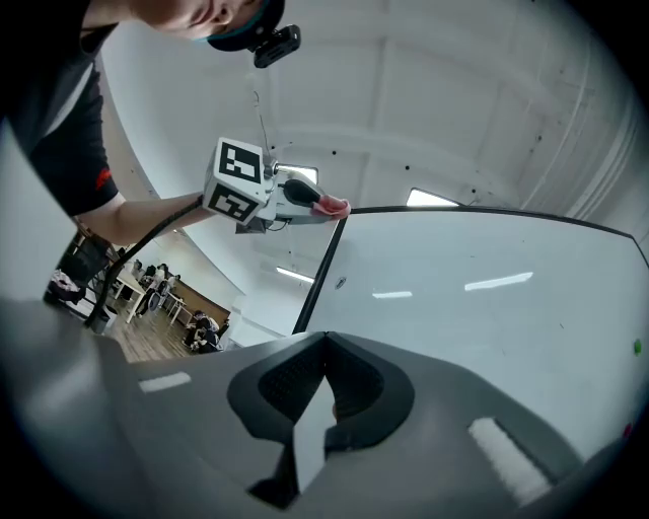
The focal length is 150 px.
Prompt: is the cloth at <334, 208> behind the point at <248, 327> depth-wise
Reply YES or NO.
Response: NO.

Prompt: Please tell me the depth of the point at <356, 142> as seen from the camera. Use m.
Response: 1.876

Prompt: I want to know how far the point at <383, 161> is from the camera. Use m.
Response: 1.967

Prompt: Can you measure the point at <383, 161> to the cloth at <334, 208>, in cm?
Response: 232.6

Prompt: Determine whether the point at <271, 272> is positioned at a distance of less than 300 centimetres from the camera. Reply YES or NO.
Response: NO.

